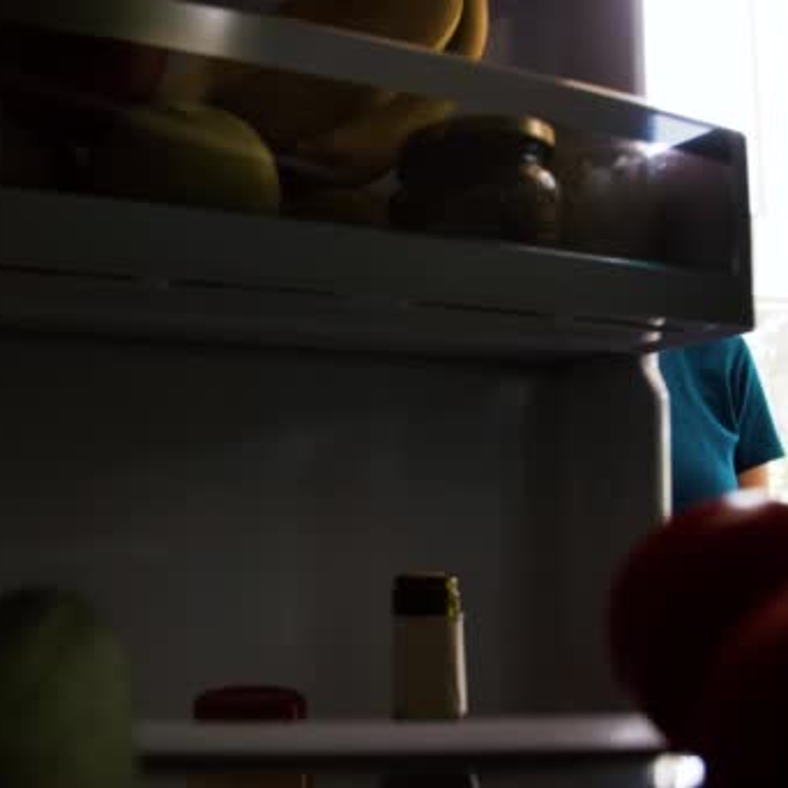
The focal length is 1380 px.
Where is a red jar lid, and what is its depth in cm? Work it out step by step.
Position in the image: (249, 703)
Edge pixels: (194, 703), (302, 703)
Span in pixels = 302 - 194 = 108 px
Physical span ≈ 4.5 cm
Distance from the camera = focal length * physical span / span in pixels = 1380 * 4.5 / 108 = 57.5 cm
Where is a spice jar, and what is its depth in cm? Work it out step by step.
Position in the image: (480, 178)
Edge pixels: (399, 180), (554, 178)
Span in pixels = sqrt((554 - 399)^2 + (180 - 178)^2) = 155 px
Physical span ≈ 6.6 cm
Distance from the camera = focal length * physical span / span in pixels = 1380 * 6.6 / 155 = 58.8 cm
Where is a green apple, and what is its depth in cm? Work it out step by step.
Position in the image: (185, 157)
Edge pixels: (97, 144), (277, 173)
Span in pixels = sqrt((277 - 97)^2 + (173 - 144)^2) = 182 px
Physical span ≈ 7.1 cm
Distance from the camera = focal length * physical span / span in pixels = 1380 * 7.1 / 182 = 53.8 cm
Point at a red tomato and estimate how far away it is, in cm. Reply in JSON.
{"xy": [706, 593], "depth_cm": 40.7}
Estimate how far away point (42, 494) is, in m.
0.666
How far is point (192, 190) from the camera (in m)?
0.538
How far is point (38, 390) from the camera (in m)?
0.667
